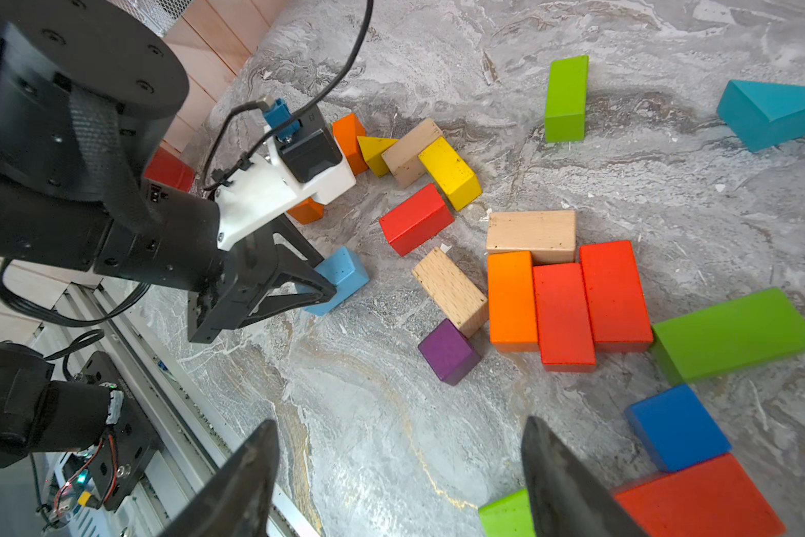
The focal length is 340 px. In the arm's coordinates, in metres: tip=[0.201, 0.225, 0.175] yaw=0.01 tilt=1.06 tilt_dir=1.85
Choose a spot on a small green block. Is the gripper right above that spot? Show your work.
Small green block: pixel (506, 517)
Where the gripper would land: (513, 451)
Offset right in the image ≈ -0.004 m
Offset up in the image ≈ -0.030 m
Image right, in the arm's axes = (cos(yaw), sin(yaw)) = (cos(0.01), sin(0.01)) = (1.000, 0.010)
Image up, in the arm's axes = (-sin(yaw), cos(yaw)) = (-0.010, 1.000)
Move = offset right * image right + offset up * image up = -0.004 * (1.000, 0.010) + (-0.030) * (-0.010, 1.000) = (-0.004, -0.030) m
New position = tip + move = (0.201, 0.225) + (-0.004, -0.030) = (0.197, 0.195) m
Length of the move = sqrt((-0.004)^2 + (-0.030)^2) = 0.030 m
Lined up (within 0.02 m)? 0.030 >= 0.02, so no
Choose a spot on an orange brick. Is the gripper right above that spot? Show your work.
Orange brick: pixel (509, 267)
Where the gripper would land: (513, 451)
Offset right in the image ≈ 0.019 m
Offset up in the image ≈ 0.105 m
Image right, in the arm's axes = (cos(yaw), sin(yaw)) = (cos(0.01), sin(0.01)) = (1.000, 0.010)
Image up, in the arm's axes = (-sin(yaw), cos(yaw)) = (-0.010, 1.000)
Move = offset right * image right + offset up * image up = 0.019 * (1.000, 0.010) + 0.105 * (-0.010, 1.000) = (0.018, 0.105) m
New position = tip + move = (0.201, 0.225) + (0.018, 0.105) = (0.219, 0.330) m
Length of the move = sqrt(0.018^2 + 0.105^2) = 0.107 m
Lined up (within 0.02 m)? 0.107 >= 0.02, so no
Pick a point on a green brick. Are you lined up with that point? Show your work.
Green brick: pixel (751, 331)
Where the gripper would land: (513, 451)
Offset right in the image ≈ 0.132 m
Offset up in the image ≈ 0.049 m
Image right, in the arm's axes = (cos(yaw), sin(yaw)) = (cos(0.01), sin(0.01)) = (1.000, 0.010)
Image up, in the arm's axes = (-sin(yaw), cos(yaw)) = (-0.010, 1.000)
Move = offset right * image right + offset up * image up = 0.132 * (1.000, 0.010) + 0.049 * (-0.010, 1.000) = (0.132, 0.050) m
New position = tip + move = (0.201, 0.225) + (0.132, 0.050) = (0.333, 0.275) m
Length of the move = sqrt(0.132^2 + 0.050^2) = 0.141 m
Lined up (within 0.02 m)? 0.141 >= 0.02, so no
